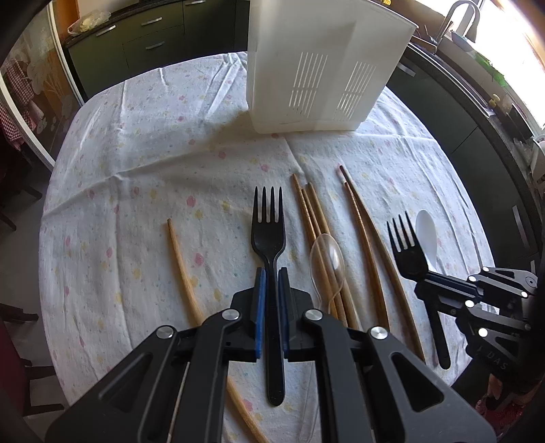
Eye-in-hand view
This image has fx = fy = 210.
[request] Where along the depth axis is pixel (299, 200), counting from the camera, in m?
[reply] Approx. 0.178 m
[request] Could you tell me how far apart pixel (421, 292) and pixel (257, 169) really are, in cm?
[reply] Approx. 17.5 cm
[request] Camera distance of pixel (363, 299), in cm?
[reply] Approx. 15.0 cm
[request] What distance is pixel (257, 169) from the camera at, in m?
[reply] Approx. 0.185 m
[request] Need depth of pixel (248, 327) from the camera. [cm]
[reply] Approx. 7.6 cm
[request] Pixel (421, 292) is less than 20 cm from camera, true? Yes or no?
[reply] Yes
